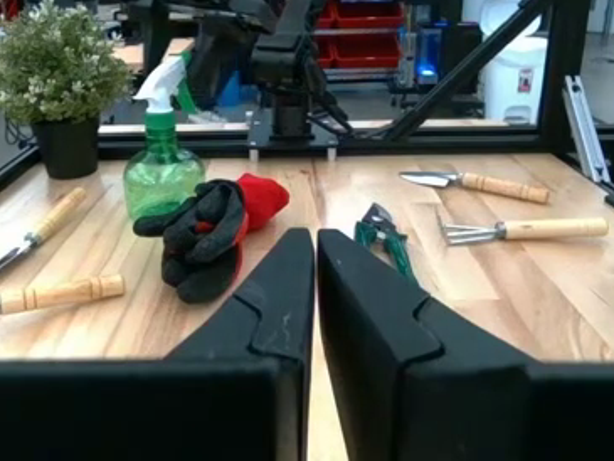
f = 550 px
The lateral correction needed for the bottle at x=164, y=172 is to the left.
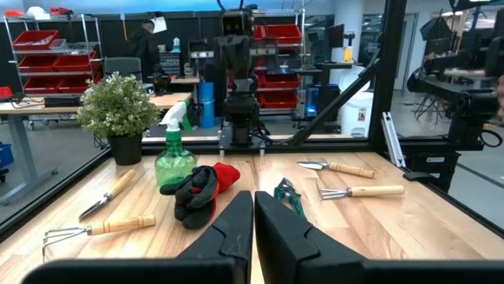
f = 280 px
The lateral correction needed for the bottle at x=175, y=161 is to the left.
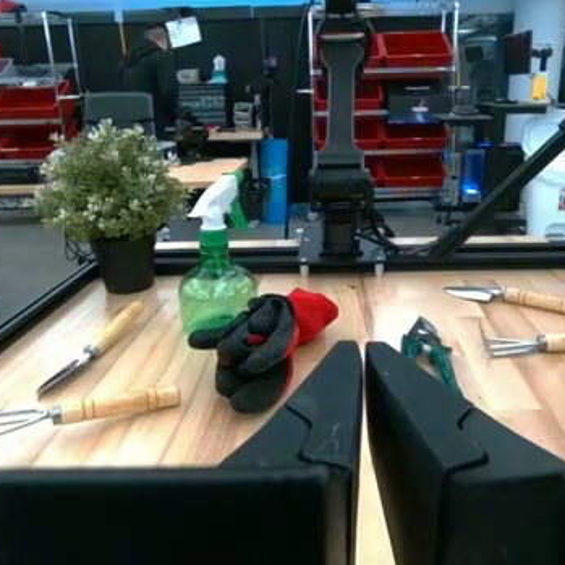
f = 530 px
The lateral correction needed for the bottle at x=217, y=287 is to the left.
